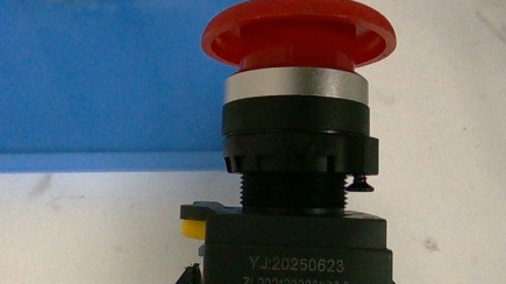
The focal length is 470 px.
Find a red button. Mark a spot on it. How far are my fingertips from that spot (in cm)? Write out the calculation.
Where the fingertips would meet: pixel (277, 270), depth ≈ 10.2 cm
Red button: pixel (298, 38), depth ≈ 7.7 cm
Forward = object depth - fingertip depth = 7.7 - 10.2 = -2.5 cm
Right of the fingertips ≈ 0.1 cm
Down from the fingertips ≈ -4.4 cm
Distance = sqrt(forward^2 + right^2 + down^2) = sqrt((-2.5)^2 + 0.1^2 + (-4.4)^2) = 5.1 cm
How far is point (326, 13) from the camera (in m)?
0.072
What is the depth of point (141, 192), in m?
0.322
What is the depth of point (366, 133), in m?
0.080
